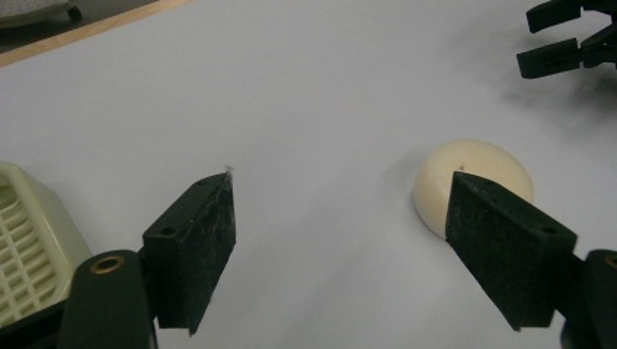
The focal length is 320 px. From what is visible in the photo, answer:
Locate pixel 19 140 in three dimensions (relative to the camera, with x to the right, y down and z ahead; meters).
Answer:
(-0.229, -0.027, 0.248)

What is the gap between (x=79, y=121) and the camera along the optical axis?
0.26 m

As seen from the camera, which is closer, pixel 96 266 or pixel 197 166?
pixel 96 266

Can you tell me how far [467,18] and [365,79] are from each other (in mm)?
180

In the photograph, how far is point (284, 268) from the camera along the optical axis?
0.613 ft

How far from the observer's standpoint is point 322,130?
256mm

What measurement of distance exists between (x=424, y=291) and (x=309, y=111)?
16.4 cm

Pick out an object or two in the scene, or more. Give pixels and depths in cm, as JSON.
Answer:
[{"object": "puck", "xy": [475, 157], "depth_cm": 19.5}]

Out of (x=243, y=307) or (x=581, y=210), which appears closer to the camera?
(x=243, y=307)

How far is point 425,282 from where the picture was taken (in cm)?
18.2

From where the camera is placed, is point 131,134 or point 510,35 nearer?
point 131,134

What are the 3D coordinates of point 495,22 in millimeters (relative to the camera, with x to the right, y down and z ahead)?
(217, -177, 365)

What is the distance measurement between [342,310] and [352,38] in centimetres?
27.8

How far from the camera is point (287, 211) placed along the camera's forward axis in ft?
0.69

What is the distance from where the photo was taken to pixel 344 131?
255mm

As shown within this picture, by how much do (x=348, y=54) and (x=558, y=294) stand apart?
29.3cm

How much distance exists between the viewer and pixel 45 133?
0.832ft

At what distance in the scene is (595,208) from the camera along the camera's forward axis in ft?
0.71
